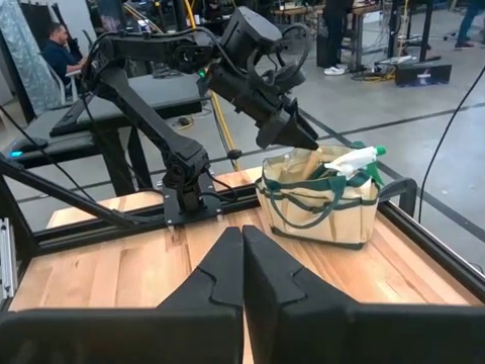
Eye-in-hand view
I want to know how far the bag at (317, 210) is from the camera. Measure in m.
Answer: 0.555 metres or so.
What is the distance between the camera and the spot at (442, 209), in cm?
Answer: Estimated at 205.3 centimetres.
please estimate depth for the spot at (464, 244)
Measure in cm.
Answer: Close to 177.7 centimetres.
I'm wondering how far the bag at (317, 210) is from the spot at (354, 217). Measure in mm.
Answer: Best guess: 60 millimetres.
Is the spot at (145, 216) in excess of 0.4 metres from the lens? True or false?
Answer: true
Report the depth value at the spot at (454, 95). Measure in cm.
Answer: Maybe 367.3 centimetres.
